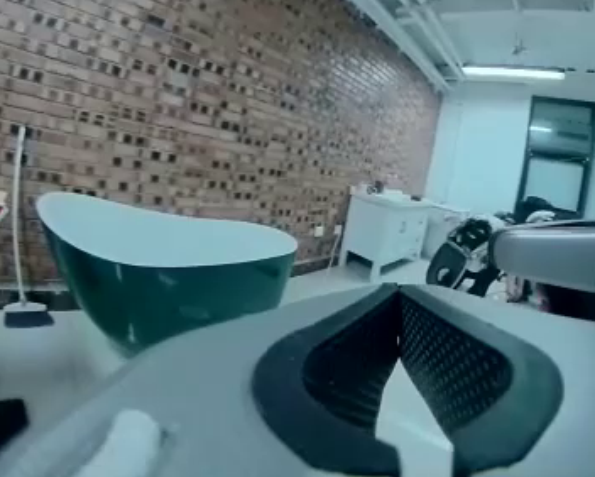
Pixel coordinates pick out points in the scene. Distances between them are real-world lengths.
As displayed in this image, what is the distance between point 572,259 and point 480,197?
3.687 meters

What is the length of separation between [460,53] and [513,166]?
177.2 centimetres

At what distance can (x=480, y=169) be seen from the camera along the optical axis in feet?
9.204

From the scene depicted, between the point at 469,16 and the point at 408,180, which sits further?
the point at 408,180

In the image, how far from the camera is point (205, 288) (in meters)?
1.119

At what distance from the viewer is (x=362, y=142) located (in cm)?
227.2

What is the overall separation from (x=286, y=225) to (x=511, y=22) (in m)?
2.938

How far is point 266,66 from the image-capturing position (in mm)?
1451

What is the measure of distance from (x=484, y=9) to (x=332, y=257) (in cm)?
280.1

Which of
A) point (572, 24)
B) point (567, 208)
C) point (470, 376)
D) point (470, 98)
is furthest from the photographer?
point (470, 98)

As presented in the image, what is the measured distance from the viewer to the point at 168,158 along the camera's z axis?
1388 mm

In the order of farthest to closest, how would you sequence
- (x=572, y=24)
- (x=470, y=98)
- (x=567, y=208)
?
(x=470, y=98) → (x=567, y=208) → (x=572, y=24)

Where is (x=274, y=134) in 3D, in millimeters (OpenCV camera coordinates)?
(-185, -693, 1707)

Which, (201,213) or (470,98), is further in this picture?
(470,98)

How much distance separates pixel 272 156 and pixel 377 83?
133.6 centimetres

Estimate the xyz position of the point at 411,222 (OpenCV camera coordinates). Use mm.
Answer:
(1154, -126, 2477)

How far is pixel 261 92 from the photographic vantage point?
1.514 meters

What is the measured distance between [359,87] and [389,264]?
1.883 m

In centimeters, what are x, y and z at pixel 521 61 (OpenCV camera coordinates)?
(269.6, -212.0, 180.2)

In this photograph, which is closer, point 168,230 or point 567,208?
point 168,230

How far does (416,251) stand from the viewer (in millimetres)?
2782

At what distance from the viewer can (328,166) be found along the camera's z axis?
2124mm

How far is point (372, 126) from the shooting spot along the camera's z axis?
2.280m
